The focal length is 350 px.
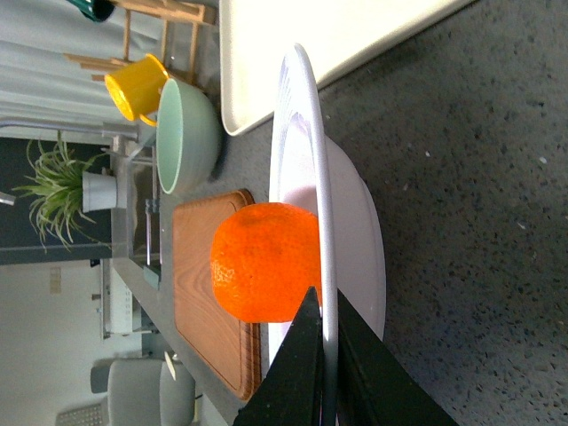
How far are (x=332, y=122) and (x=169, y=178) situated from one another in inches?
10.86

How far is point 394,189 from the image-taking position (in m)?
0.194

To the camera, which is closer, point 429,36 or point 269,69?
point 429,36

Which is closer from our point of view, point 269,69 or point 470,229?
point 470,229

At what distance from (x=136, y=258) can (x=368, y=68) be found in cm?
110.4

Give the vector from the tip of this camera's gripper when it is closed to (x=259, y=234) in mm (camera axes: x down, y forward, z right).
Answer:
(-14, 62, -19)

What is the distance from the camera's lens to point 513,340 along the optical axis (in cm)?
14.2

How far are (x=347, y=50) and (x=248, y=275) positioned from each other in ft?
0.509

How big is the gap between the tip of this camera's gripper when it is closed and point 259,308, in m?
0.069

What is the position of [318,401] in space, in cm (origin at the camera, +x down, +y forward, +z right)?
(3.6, 6.8, 0.7)

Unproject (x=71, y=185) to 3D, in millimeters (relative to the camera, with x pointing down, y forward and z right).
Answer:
(-135, 1466, -891)

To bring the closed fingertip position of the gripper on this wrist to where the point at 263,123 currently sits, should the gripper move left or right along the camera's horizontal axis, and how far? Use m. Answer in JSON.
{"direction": "left", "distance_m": 0.028}

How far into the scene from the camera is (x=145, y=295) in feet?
3.119

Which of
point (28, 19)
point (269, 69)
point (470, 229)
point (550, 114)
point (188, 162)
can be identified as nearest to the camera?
point (550, 114)

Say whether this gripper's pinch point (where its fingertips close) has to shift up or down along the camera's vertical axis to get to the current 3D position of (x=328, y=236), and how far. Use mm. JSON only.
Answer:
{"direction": "up", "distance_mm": 18}

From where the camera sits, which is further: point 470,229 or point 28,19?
point 28,19

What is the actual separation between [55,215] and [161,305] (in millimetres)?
1020

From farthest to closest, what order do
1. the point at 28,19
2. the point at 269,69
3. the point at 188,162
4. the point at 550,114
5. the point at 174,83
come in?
the point at 28,19
the point at 174,83
the point at 188,162
the point at 269,69
the point at 550,114

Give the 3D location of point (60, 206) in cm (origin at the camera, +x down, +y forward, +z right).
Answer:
(-4.5, 145.8, -93.1)

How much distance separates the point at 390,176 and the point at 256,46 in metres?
0.220

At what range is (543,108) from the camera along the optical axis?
0.132 meters

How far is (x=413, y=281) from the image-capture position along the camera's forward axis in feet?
0.603

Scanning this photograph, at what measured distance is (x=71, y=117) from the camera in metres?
1.275

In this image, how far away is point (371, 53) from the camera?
198mm

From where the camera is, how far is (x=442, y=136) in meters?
0.168

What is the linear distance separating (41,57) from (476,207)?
3.286ft

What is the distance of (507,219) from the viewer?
0.143m
